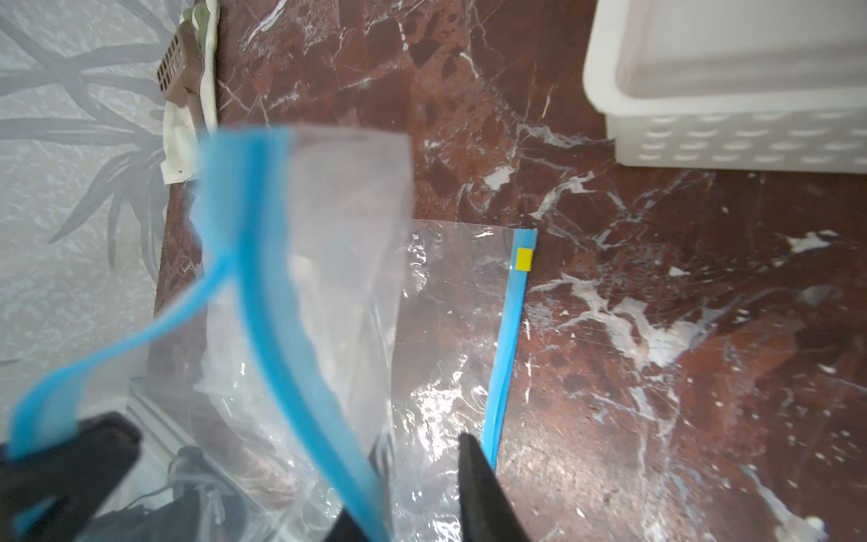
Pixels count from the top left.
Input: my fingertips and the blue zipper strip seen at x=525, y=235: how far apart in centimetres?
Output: 14.7 cm
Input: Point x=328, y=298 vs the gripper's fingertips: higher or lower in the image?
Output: higher
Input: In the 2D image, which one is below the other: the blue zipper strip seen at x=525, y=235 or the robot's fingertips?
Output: the robot's fingertips
